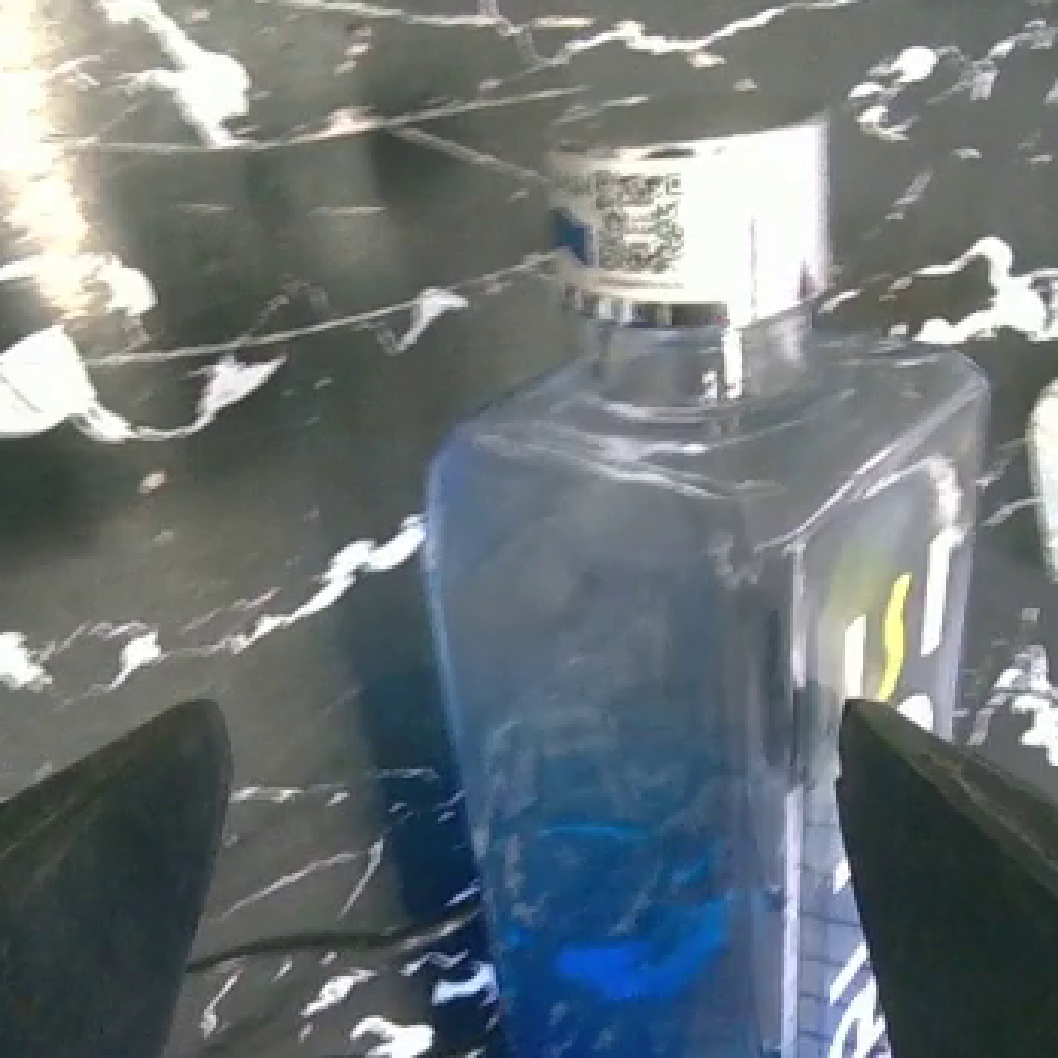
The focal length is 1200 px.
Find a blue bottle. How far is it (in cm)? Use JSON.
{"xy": [703, 536], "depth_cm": 13.6}
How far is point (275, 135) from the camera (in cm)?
16.9
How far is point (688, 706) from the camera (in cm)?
14.7
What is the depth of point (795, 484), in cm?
14.1
